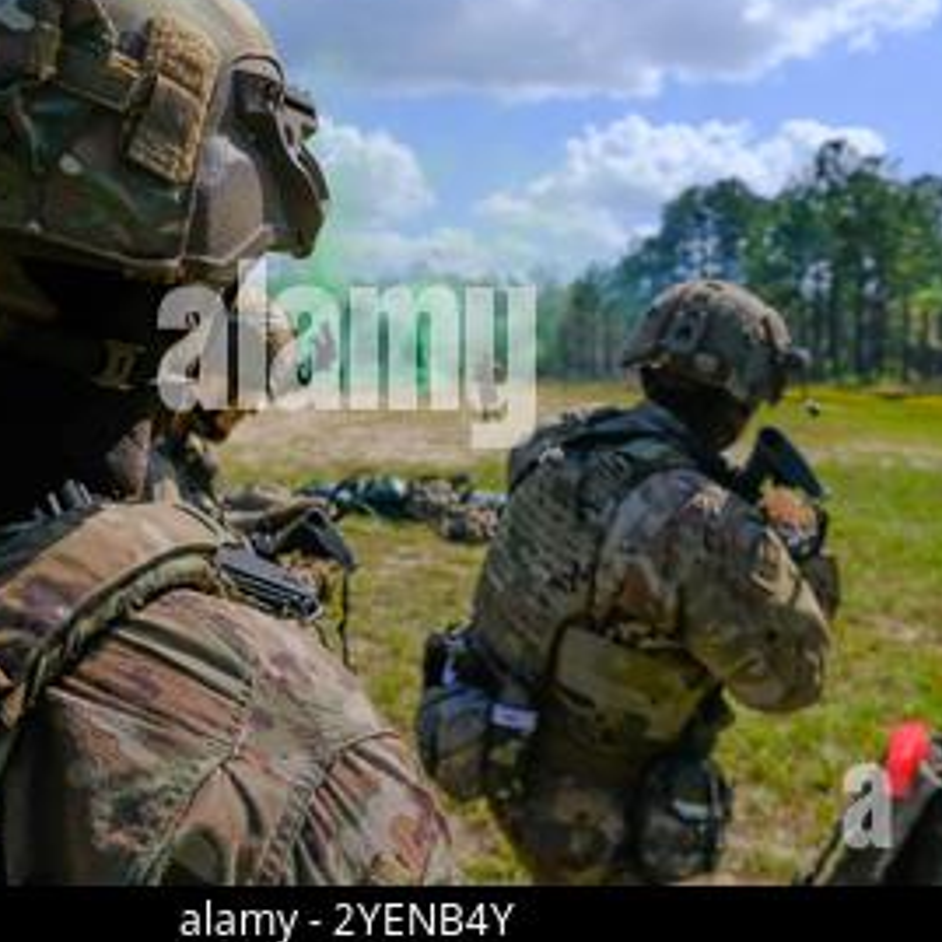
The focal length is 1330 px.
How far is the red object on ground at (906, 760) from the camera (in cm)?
362.7
